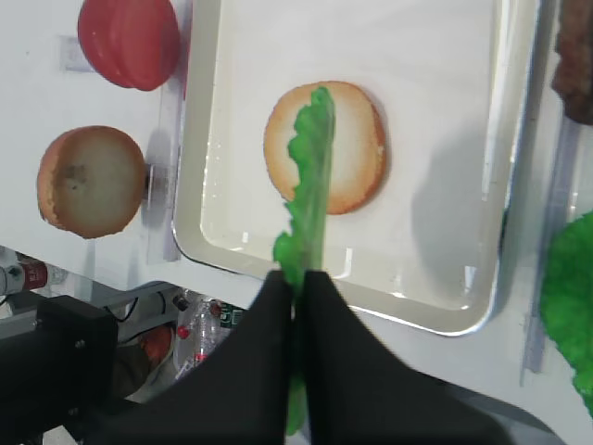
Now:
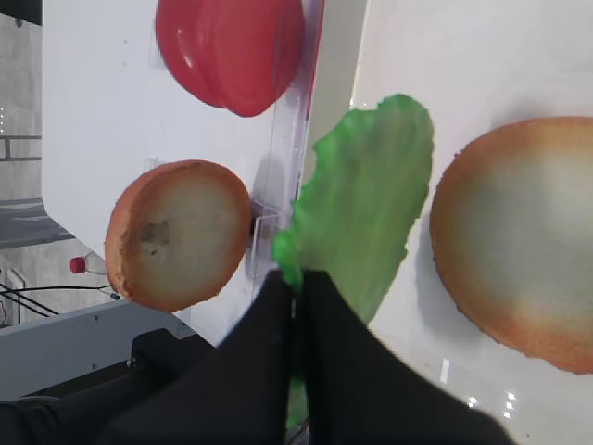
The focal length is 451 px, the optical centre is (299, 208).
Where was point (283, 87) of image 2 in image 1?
[167, 75]
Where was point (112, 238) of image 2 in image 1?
[45, 174]
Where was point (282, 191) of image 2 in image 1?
[169, 153]
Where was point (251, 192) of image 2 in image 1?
[145, 157]
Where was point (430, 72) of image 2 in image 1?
[260, 65]
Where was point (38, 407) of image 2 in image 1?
out of view
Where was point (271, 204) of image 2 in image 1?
[161, 163]
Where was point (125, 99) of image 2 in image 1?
[26, 99]
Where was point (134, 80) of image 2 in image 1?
[36, 83]
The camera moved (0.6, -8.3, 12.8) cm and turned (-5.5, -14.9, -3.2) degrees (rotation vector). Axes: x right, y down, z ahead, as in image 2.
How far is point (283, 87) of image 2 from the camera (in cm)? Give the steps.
In image 1: (167, 75)
Lens distortion: small
Corrected for the turn = (167, 75) rotated by (5.5, 14.9, 3.2) degrees = (294, 29)
Shift in y = 29 − 87 = -58 px
Pixels from centre = 29 − 208 = -179 px
Depth = (focal length × move down − pixels from centre × move ahead) ÷ shift = (451 × (-8.3) − (-179) × 12.8) ÷ (-58) = (-3743.3 − (-2291.2)) ÷ (-58) = -1452.1 ÷ (-58) = 25.0 cm
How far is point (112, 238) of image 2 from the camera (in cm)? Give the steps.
In image 1: (45, 174)
Lens distortion: small
Corrected for the turn = (45, 174) rotated by (5.5, 14.9, 3.2) degrees = (184, 126)
Shift in y = 126 − 238 = -112 px
Pixels from centre = 126 − 208 = -82 px
Depth = (focal length × move down − pixels from centre × move ahead) ÷ shift = (451 × (-8.3) − (-82) × 12.8) ÷ (-112) = (-3743.3 − (-1049.6)) ÷ (-112) = -2693.7 ÷ (-112) = 24.1 cm
